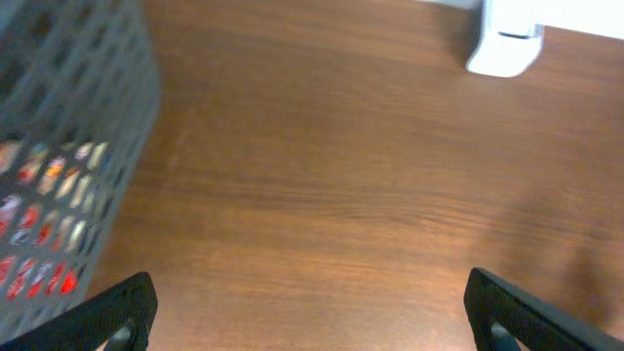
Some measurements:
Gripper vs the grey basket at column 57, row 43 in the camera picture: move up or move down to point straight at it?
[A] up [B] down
A
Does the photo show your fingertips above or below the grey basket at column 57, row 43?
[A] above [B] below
B
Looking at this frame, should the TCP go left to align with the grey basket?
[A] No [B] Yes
B
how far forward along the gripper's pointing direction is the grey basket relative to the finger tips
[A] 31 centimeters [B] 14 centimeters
B
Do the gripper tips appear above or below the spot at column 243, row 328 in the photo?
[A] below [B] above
B
